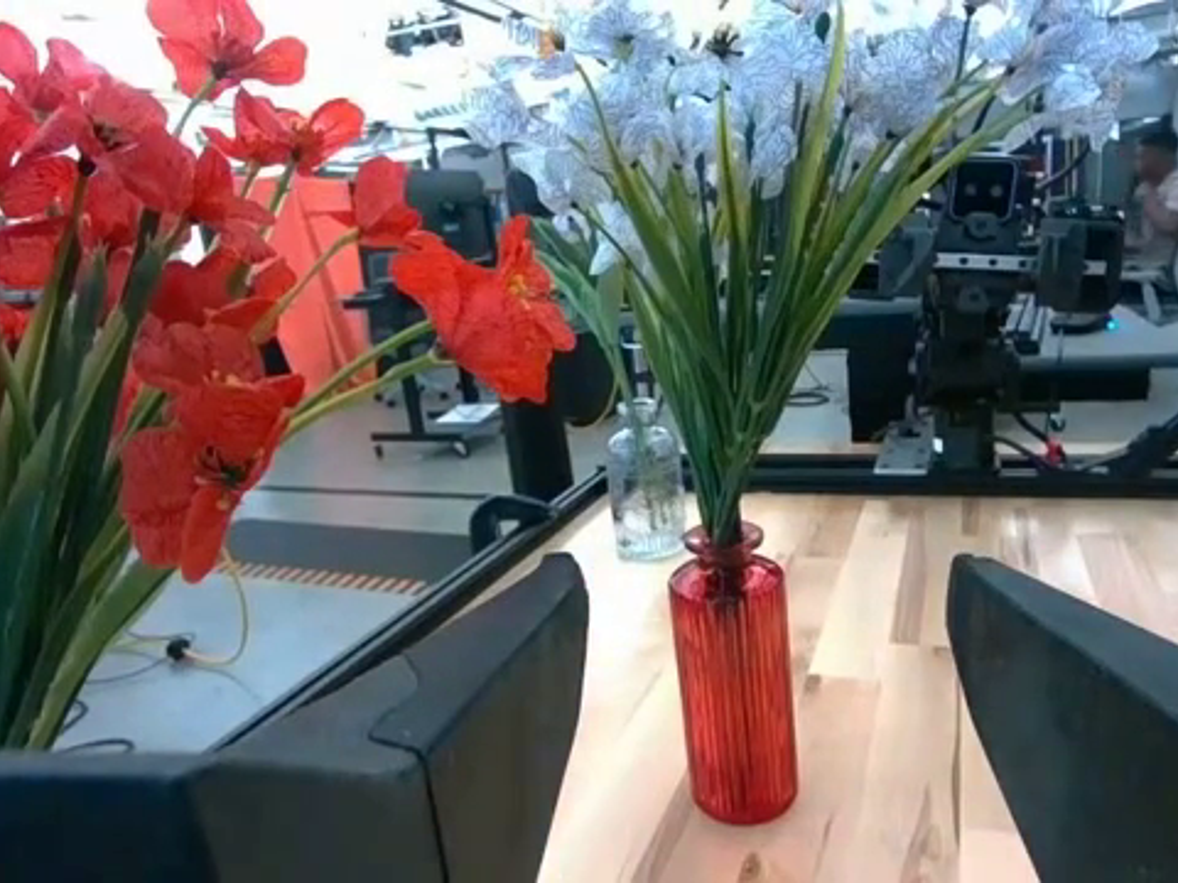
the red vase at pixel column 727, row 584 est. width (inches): 2.0
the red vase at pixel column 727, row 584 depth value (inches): 13.6
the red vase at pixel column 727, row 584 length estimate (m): 0.128
